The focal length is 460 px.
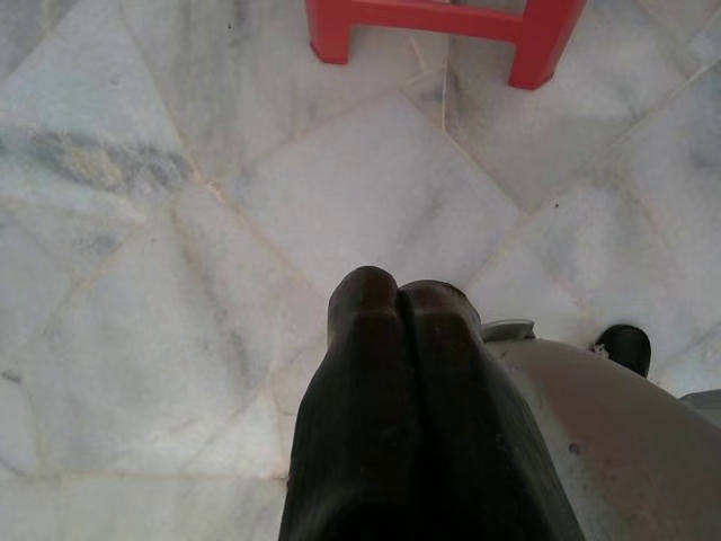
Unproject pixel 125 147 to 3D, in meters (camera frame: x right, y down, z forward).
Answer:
(-0.350, -0.184, 0.679)

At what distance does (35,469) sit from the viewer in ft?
2.267

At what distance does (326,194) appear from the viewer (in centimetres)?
64.7

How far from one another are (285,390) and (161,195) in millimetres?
336

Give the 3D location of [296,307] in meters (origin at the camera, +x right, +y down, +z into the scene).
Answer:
(-0.092, 0.051, 0.650)

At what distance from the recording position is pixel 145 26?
67.9 cm

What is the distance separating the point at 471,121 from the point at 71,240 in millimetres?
610

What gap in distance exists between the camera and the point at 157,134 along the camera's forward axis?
0.673 metres

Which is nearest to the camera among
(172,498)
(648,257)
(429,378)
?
(429,378)

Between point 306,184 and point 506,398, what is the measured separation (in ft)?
2.008

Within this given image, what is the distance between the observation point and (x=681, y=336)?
0.607 m

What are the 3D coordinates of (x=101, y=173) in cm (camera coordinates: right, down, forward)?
(-38.7, -14.6, 68.2)

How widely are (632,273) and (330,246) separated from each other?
1.343 ft

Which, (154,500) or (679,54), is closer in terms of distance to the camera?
(679,54)

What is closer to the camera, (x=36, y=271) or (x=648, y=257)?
(x=648, y=257)

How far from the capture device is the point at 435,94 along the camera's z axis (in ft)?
2.084

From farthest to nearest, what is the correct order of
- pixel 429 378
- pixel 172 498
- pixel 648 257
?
pixel 172 498 > pixel 648 257 > pixel 429 378

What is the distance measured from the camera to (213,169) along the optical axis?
663 mm

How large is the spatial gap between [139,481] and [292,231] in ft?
1.417

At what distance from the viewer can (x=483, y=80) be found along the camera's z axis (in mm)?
630

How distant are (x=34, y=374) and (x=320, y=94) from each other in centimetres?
59.8

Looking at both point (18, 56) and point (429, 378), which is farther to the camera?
point (18, 56)

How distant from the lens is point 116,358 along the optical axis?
679 mm
